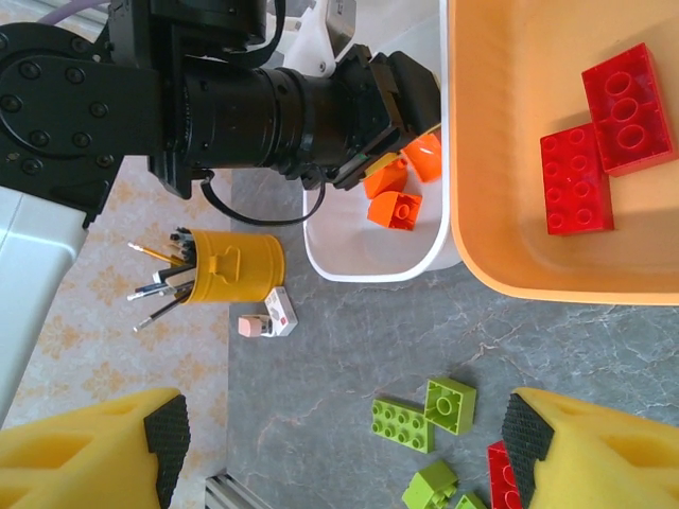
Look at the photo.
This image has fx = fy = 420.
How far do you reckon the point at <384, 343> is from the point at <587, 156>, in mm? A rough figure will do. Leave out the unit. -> 233
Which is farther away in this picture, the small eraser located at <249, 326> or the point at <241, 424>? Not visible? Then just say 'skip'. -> point at <241, 424>
